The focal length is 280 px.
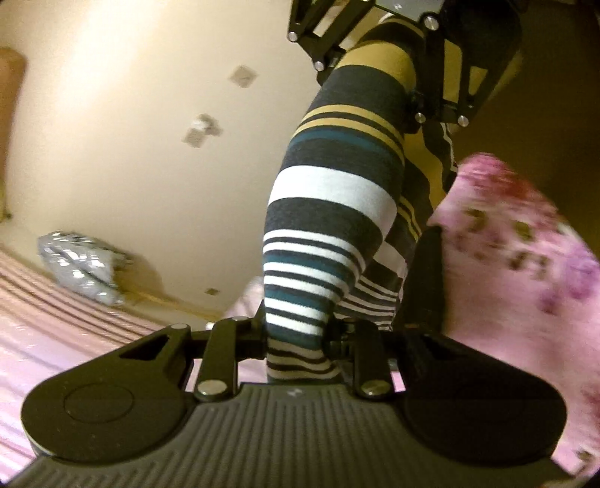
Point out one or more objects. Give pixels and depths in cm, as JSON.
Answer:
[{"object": "cream wall", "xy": [142, 149], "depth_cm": 132.1}, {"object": "striped garment", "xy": [338, 203], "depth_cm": 9.5}]

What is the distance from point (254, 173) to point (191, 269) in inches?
36.18

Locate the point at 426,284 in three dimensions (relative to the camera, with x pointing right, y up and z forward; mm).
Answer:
(275, -86, 531)

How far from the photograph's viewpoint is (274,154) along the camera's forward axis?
151.2cm

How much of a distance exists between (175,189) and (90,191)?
1.917 feet

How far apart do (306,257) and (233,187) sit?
5.247 feet

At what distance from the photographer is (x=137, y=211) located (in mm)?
1585

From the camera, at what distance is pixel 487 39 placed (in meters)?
0.07

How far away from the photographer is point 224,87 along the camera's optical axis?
121.1cm

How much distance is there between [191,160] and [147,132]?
30.4 cm

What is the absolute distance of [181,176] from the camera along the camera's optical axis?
1503mm

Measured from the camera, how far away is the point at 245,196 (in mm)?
1669

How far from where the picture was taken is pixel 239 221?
178.9cm

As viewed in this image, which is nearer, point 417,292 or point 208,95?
point 417,292

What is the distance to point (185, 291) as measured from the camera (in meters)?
2.15

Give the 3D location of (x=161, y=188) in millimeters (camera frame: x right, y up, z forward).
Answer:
(-793, 324, 1517)

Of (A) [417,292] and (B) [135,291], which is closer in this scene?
(A) [417,292]

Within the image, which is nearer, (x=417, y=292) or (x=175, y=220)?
(x=417, y=292)
